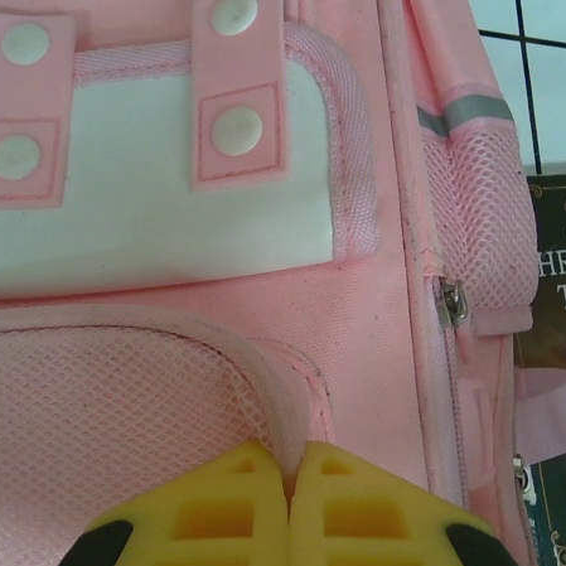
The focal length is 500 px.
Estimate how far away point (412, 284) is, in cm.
12.3
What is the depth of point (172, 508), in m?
0.068
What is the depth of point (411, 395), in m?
0.119
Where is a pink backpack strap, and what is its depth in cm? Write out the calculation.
Location: (554, 426)
Edges: (549, 368), (556, 455)
Size in the image = √((556 - 549)² + (455 - 368)²) = 87 px
True size ≈ 4.4 cm
Depth = focal length · true size / size in the image = 500 · 4.4 / 87 = 25.3 cm
